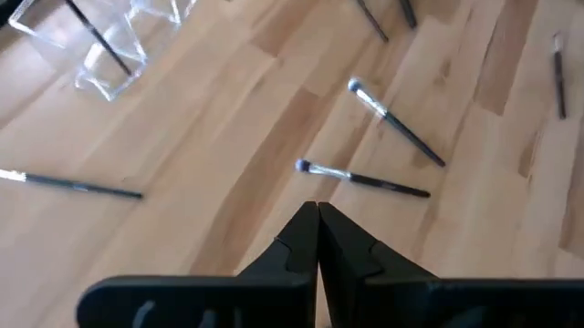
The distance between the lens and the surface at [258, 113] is 31.4 cm.
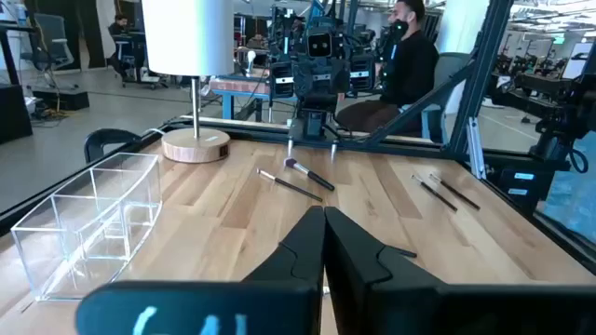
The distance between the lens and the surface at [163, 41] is 51.3 cm.
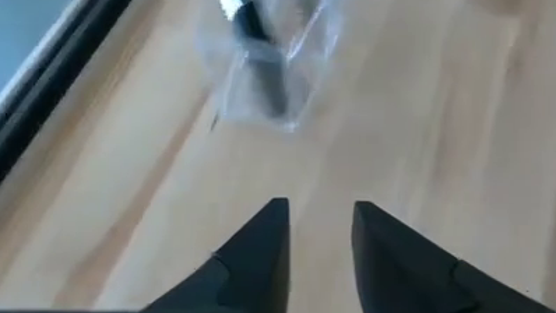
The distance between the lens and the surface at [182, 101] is 30.5 cm.
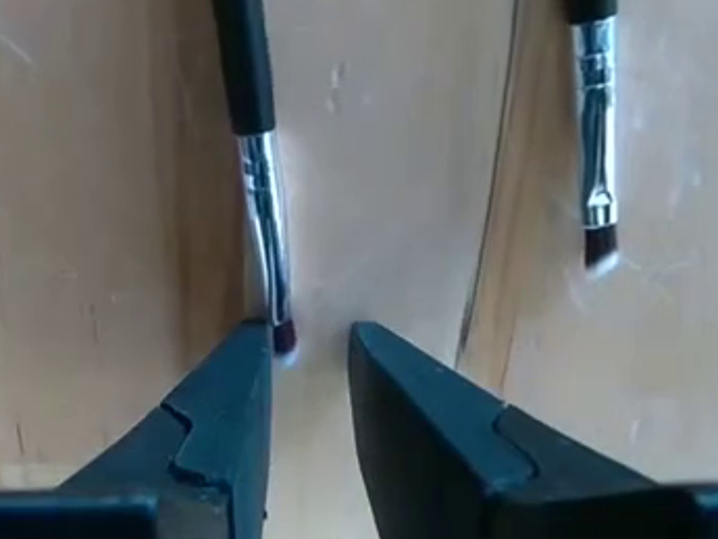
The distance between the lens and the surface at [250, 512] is 7.5 cm.
